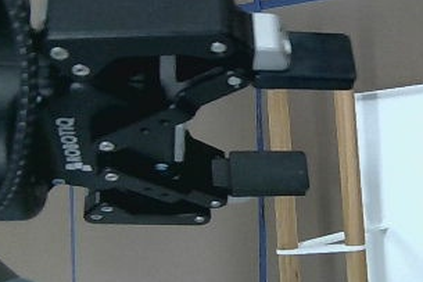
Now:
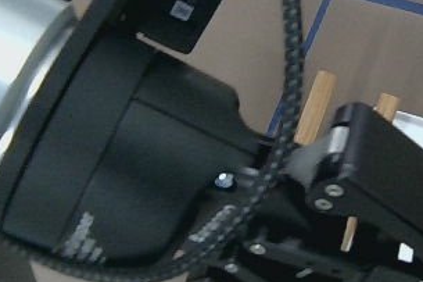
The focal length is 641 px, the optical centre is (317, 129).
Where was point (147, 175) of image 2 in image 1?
moved
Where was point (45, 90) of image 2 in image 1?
moved
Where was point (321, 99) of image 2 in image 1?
[281, 117]
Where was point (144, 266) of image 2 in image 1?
moved
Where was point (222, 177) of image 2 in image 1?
moved
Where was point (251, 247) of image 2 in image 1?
moved
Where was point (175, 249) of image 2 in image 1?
moved
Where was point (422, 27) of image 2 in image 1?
[351, 6]
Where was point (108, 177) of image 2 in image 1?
moved
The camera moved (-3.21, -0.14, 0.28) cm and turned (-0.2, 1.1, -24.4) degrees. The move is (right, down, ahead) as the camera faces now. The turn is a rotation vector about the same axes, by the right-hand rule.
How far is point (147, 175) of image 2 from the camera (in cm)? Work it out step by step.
Match in image 1: it moved, so can't triangulate
Estimated depth: about 19.6 cm
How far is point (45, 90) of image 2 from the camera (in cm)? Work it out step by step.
Match in image 1: it moved, so can't triangulate
Estimated depth: about 18.6 cm
